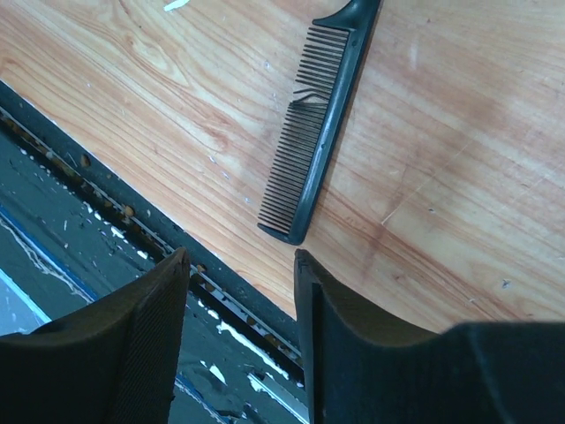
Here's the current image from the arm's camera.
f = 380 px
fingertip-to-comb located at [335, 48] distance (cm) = 9.1
